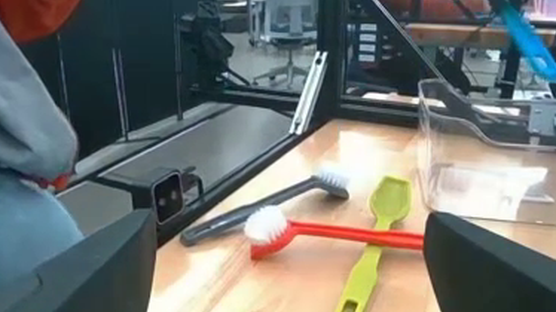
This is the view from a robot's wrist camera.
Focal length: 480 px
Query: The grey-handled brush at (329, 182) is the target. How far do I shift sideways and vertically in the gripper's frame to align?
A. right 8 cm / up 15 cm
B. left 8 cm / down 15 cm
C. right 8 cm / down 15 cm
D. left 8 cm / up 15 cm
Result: C
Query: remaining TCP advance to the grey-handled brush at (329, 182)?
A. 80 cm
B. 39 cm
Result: B
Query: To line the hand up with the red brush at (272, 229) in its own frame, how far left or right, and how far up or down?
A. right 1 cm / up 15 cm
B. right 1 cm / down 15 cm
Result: B
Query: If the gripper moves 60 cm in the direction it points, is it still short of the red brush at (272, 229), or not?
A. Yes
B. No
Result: B
